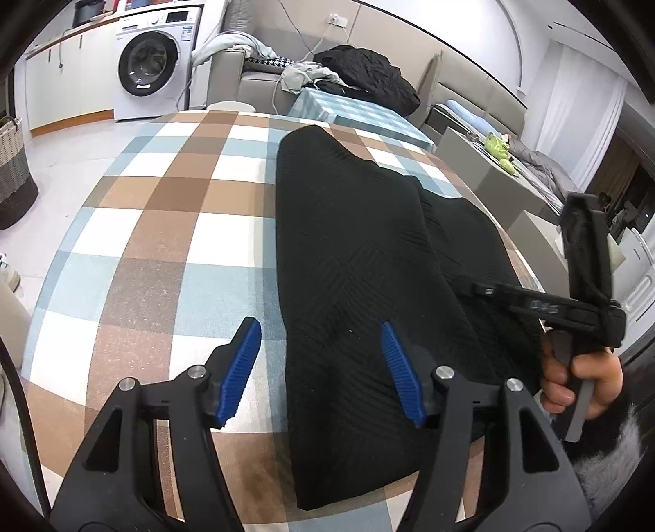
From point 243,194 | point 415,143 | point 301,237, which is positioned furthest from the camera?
point 415,143

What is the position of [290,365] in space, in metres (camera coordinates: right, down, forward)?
(-0.019, 0.071, 0.151)

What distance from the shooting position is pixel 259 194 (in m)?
0.300

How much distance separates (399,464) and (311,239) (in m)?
0.196

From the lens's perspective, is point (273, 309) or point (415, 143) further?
point (415, 143)

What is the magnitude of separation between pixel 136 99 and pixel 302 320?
233.6 cm

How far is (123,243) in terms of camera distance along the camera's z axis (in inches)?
7.70

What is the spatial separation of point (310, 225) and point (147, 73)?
7.506 feet

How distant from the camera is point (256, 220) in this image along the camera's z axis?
267 mm

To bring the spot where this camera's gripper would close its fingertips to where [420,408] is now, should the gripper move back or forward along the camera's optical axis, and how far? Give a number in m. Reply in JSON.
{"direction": "back", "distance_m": 0.066}

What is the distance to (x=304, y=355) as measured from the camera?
156 mm

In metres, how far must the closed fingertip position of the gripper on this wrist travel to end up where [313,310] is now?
0.050

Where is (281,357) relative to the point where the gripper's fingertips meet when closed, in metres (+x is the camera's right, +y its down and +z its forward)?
(-0.029, 0.041, 0.046)

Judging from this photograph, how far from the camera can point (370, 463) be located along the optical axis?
4.34 inches

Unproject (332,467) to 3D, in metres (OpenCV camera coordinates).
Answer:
(0.007, 0.125, 0.109)

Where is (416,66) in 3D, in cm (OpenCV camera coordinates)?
(119.0, -234.9, 225.2)

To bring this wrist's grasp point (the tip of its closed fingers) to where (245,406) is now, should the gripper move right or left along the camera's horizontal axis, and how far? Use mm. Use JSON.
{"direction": "left", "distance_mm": 51}

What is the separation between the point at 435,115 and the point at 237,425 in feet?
10.122

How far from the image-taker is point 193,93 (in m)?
1.521

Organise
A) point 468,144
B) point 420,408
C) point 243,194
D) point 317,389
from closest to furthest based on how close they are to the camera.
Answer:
point 420,408 → point 317,389 → point 243,194 → point 468,144

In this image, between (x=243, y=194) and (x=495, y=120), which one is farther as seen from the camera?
(x=495, y=120)

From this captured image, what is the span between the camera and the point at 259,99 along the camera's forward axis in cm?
148.3

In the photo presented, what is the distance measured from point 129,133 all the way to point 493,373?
2208 millimetres

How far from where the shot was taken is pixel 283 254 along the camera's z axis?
0.217m

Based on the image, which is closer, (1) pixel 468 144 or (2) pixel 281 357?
(2) pixel 281 357

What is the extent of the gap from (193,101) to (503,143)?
218.0 centimetres

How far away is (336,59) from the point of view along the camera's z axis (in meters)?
1.431
